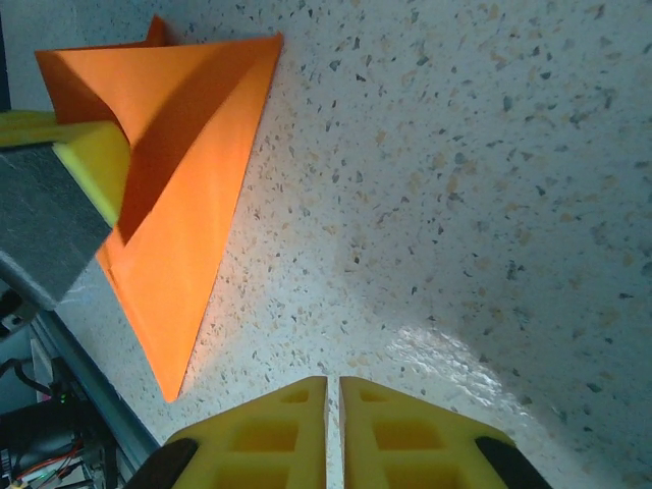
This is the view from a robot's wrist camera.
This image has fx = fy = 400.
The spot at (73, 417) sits 40.0cm from the camera.
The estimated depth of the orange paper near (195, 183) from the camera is 17.2cm.
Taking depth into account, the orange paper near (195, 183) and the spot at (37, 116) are 6.5cm apart.
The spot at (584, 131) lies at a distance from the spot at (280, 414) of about 8.1cm.
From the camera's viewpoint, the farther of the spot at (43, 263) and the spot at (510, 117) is the spot at (43, 263).
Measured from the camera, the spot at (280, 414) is 7.2cm away.
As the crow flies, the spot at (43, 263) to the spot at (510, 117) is 14.5cm.
